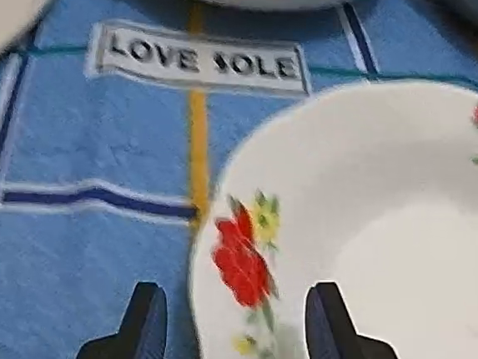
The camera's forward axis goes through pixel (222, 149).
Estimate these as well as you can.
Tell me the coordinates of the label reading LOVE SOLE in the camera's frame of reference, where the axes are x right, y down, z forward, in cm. (-3.9, -4.9, 21.8)
